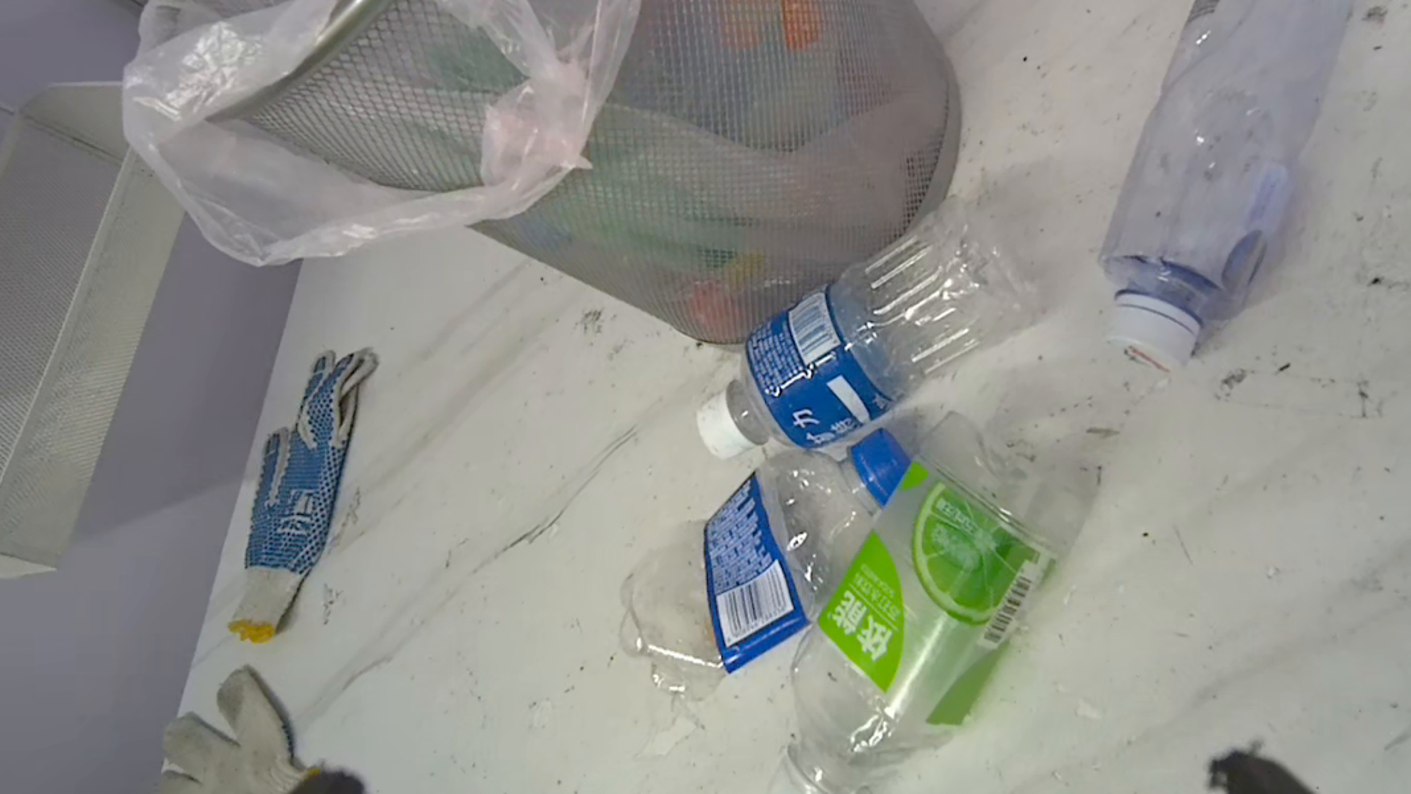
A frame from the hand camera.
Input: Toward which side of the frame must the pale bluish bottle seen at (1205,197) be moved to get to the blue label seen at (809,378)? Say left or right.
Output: left
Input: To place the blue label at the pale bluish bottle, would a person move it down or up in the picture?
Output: up
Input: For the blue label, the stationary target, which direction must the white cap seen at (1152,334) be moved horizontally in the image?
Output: left
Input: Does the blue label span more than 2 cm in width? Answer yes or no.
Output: yes
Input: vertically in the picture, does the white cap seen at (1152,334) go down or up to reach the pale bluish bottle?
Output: up
